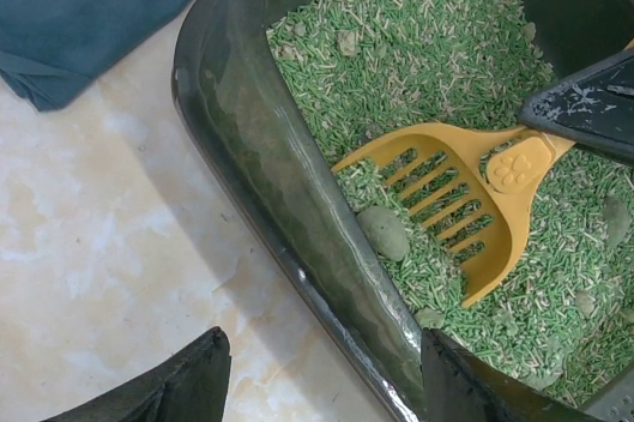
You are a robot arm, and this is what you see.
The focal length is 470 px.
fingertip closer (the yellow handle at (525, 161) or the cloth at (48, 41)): The yellow handle.
